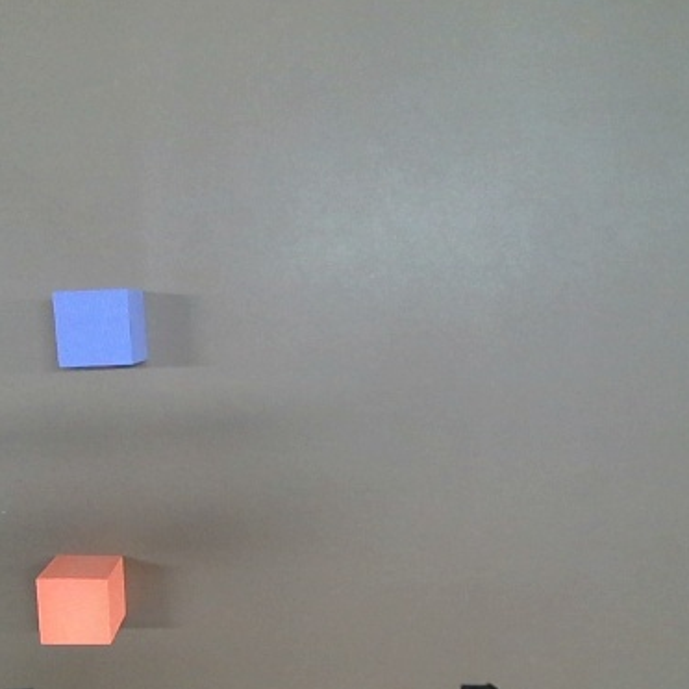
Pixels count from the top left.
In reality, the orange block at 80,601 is 7.8 cm wide.
